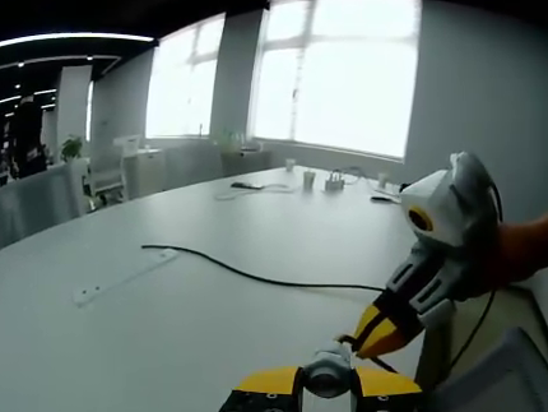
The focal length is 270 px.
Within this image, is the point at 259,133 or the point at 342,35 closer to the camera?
the point at 342,35

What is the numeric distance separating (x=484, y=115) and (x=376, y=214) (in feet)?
5.52

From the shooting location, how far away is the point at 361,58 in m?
2.32

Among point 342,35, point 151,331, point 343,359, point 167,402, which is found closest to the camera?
point 343,359

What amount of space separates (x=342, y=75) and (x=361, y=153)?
0.85 m

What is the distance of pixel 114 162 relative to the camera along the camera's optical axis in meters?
3.12

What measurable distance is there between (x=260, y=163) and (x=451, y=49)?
227.5 centimetres

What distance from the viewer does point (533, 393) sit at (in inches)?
4.26

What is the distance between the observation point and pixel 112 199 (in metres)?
3.33

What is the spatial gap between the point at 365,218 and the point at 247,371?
0.82 m

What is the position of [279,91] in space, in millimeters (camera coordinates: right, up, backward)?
(19, 1328, -2934)

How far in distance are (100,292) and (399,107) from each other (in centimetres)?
255.1

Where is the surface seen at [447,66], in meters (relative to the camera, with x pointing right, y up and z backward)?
(1.429, 1.315, -1.799)

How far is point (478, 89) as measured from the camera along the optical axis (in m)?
1.67

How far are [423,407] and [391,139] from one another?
258.7 centimetres

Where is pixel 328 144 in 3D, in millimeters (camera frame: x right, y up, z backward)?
(539, 642, -2711)

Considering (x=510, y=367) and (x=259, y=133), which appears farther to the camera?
(x=259, y=133)

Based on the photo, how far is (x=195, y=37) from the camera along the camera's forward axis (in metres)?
3.64

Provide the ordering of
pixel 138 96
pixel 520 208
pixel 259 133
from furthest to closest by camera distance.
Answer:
pixel 138 96
pixel 259 133
pixel 520 208

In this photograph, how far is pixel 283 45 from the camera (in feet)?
9.19

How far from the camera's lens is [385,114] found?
7.559 feet

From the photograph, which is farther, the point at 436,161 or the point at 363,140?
the point at 363,140

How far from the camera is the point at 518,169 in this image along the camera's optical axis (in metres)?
1.56
